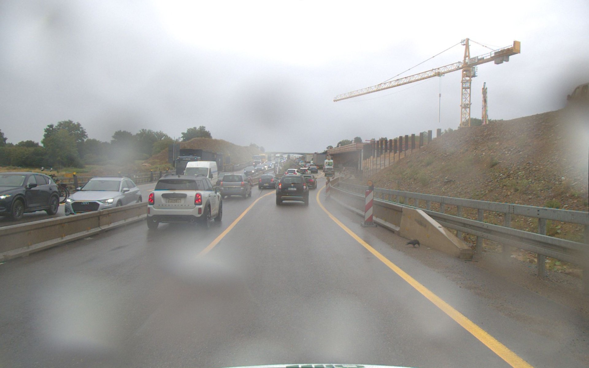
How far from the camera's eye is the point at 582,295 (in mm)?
7210

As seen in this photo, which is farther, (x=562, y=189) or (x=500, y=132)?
(x=500, y=132)

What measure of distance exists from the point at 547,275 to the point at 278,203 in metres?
18.6

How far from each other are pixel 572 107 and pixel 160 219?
22.4m

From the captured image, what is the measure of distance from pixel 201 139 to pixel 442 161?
22778 mm

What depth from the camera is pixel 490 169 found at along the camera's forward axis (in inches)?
968

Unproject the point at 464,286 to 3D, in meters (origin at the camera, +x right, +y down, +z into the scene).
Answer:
(2.48, 1.50, 7.41)

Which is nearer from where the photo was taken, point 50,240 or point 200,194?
point 50,240

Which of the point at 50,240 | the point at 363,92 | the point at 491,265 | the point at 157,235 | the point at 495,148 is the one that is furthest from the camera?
the point at 495,148

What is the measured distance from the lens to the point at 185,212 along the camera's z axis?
45.3 ft

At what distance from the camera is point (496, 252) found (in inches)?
462

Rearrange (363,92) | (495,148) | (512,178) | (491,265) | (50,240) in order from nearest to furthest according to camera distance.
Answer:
1. (491,265)
2. (50,240)
3. (363,92)
4. (512,178)
5. (495,148)

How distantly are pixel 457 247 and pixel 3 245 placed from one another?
883 cm

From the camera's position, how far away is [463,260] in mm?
10025

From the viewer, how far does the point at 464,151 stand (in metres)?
31.9

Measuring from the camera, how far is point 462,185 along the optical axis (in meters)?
24.6

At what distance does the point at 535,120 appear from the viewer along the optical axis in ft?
92.7

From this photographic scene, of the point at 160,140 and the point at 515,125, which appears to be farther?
the point at 515,125

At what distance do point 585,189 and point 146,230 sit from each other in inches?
530

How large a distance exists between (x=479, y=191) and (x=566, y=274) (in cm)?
1363

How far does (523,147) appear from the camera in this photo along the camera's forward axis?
80.8 feet

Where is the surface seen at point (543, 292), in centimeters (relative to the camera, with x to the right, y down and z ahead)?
(346, 151, 703)

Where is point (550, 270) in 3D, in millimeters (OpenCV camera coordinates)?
(4784, 1619, 9436)
